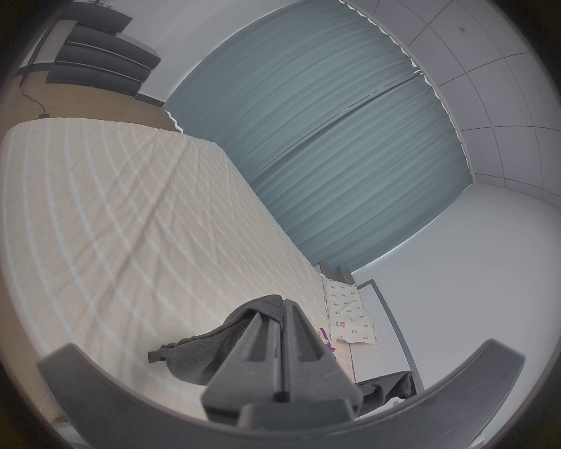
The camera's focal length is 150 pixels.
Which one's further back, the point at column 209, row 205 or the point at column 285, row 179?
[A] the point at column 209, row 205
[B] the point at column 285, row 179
[B] the point at column 285, row 179
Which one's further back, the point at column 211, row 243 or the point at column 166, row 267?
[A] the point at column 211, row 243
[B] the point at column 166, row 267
[A] the point at column 211, row 243
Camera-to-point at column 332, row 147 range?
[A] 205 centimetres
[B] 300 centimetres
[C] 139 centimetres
[C] 139 centimetres
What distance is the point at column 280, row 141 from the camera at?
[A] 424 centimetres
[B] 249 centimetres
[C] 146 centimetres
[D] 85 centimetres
[C] 146 centimetres
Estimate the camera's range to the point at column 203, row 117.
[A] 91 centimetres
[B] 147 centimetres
[B] 147 centimetres
